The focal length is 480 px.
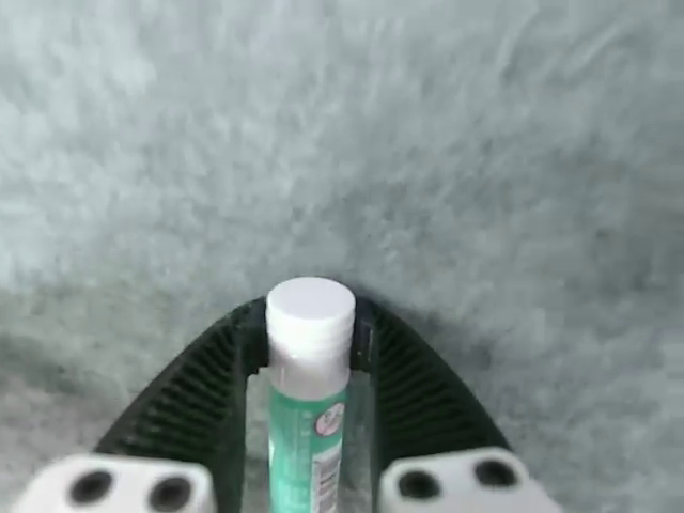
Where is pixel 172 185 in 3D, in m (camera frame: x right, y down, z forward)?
(-0.039, -0.015, 0.115)

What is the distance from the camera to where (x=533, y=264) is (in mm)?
113

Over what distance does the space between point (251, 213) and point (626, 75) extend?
83 mm

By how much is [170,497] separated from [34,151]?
8.7cm

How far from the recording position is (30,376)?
0.144 m

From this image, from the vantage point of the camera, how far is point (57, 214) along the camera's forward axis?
121 millimetres

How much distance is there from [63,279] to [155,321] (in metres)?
0.026

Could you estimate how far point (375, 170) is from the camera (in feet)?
0.353

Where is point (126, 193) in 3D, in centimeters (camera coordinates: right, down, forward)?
(-5.0, -1.4, 11.7)

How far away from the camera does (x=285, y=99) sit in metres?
0.104

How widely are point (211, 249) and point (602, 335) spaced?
98 millimetres

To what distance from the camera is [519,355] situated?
123 mm

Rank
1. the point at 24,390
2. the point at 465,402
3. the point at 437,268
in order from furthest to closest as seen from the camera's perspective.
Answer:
the point at 24,390, the point at 437,268, the point at 465,402

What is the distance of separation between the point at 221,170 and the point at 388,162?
3.8 centimetres

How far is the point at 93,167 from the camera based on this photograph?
0.377 ft

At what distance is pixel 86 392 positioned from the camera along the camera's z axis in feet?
0.472

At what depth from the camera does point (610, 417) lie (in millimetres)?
128

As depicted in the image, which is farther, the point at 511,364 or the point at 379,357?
the point at 511,364

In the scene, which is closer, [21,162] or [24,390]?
[21,162]

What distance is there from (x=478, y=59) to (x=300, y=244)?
0.056 meters

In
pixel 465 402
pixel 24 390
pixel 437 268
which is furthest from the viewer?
pixel 24 390

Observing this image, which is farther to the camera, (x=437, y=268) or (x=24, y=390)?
(x=24, y=390)

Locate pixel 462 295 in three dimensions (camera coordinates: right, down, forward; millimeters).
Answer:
(31, 11, 118)
